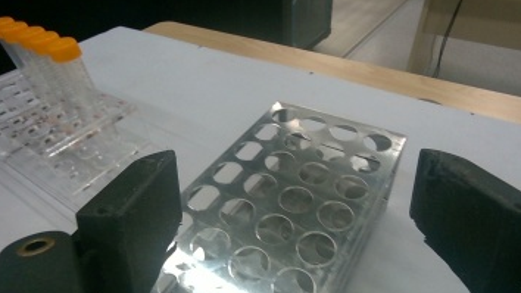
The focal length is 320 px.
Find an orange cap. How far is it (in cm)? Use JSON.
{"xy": [64, 50], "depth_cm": 23.4}
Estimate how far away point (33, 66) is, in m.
0.278
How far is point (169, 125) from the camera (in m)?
0.362
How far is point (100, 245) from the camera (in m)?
0.068
